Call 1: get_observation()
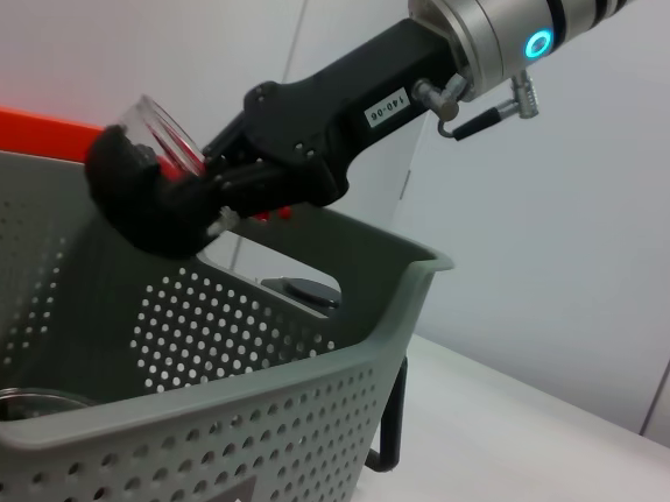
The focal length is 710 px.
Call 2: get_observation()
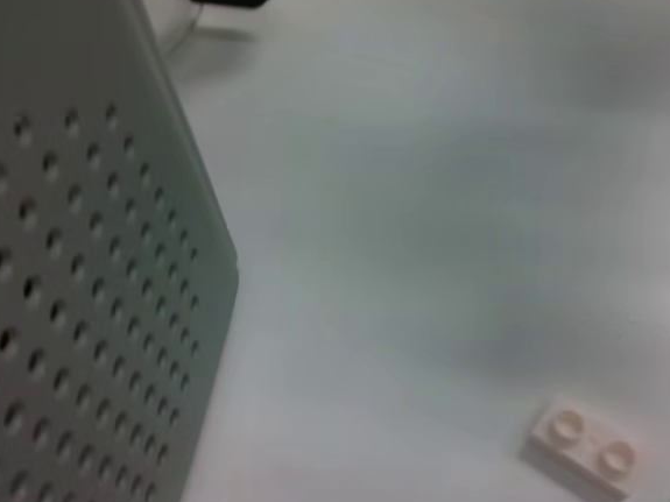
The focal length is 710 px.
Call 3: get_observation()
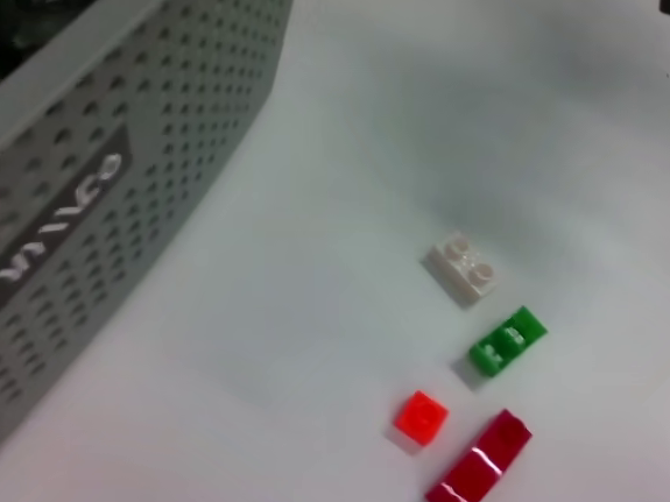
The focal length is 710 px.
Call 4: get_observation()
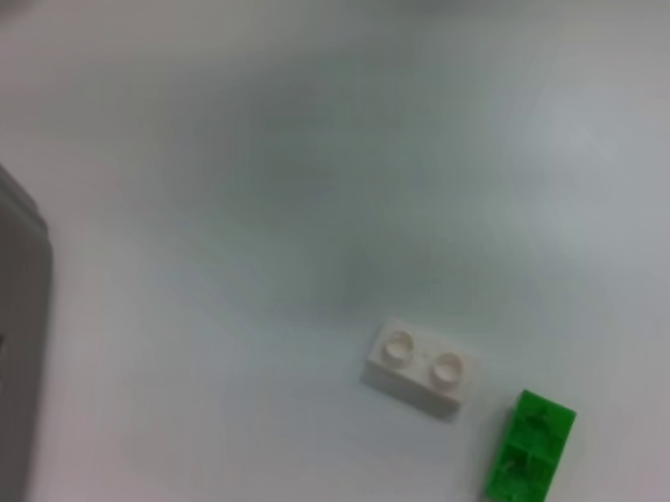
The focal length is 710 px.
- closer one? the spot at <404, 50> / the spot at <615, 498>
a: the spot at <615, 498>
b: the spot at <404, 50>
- a
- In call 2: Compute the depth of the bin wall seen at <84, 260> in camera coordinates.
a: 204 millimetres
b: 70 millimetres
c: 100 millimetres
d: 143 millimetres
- d
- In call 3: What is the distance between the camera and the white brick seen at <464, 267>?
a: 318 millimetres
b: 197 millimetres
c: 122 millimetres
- a
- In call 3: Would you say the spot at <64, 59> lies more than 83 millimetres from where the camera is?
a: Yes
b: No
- a
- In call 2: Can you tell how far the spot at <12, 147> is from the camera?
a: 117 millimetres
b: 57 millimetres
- a
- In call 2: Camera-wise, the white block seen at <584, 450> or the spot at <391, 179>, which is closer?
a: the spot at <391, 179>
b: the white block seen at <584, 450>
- b
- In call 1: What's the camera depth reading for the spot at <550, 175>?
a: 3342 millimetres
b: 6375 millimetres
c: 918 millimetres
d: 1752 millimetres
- c
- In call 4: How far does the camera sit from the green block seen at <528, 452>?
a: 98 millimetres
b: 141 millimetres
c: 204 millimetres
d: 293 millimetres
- c
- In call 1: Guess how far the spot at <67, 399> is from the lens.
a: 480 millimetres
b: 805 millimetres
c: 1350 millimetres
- a
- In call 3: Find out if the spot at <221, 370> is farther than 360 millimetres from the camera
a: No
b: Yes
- a
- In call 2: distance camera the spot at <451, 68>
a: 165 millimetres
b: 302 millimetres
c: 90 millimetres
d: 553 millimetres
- b
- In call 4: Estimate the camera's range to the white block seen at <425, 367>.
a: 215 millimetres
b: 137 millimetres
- a
